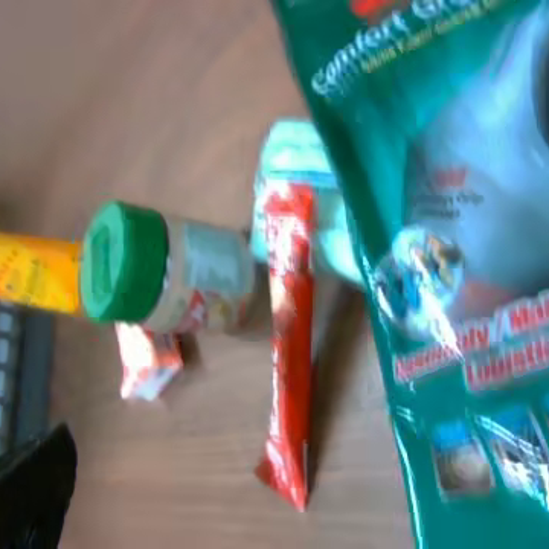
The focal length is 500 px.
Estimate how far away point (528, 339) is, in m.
0.127
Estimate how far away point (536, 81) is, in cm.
15.4
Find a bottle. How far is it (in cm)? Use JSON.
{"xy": [8, 267], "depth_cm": 35.1}
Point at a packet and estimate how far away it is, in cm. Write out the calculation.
Pixel: (282, 473)
Opposite edges: (281, 494), (290, 184)
Span in pixels = sqrt((290 - 281)^2 + (494 - 184)^2) = 310 px
Actual span: about 15.3 cm
Depth = focal length * actual span / span in pixels = 500 * 15.3 / 310 = 24.7 cm
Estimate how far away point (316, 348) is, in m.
0.255
